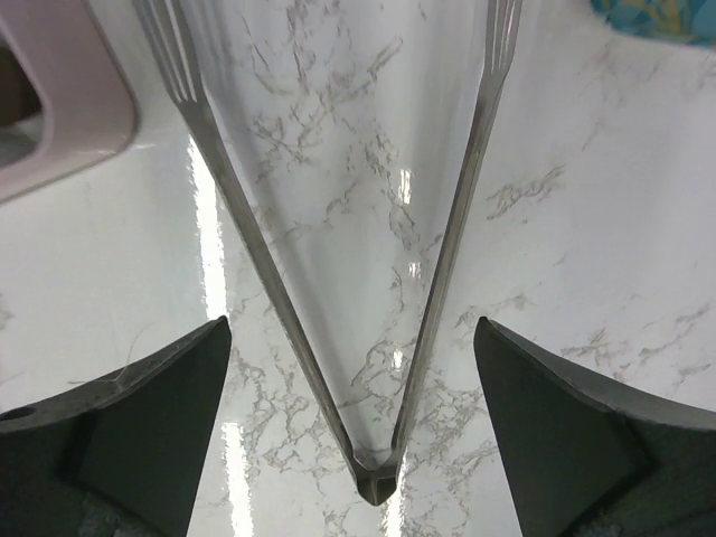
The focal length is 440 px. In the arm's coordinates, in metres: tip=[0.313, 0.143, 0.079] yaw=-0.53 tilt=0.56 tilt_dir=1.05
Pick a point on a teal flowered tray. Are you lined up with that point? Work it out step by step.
Teal flowered tray: pixel (685, 21)
Spot straight below the gripper: (352, 269)
Gap right in the image: about 0.136 m
Gap up in the image: about 0.106 m
Image right, in the arm's axes = (cos(yaw), sin(yaw)) = (cos(-0.53), sin(-0.53)) = (0.863, -0.506)
Image up, in the arm's axes = (-sin(yaw), cos(yaw)) = (0.506, 0.863)
Move = gap right * image right + gap up * image up = 0.136 * (0.863, -0.506) + 0.106 * (0.506, 0.863) = (0.171, 0.023) m
Goal = tip + move = (0.313, 0.143) + (0.171, 0.023) = (0.484, 0.166) m
Length of the move = sqrt(0.171^2 + 0.023^2) = 0.173 m
Lined up (within 0.02 m)? 0.173 >= 0.02, so no
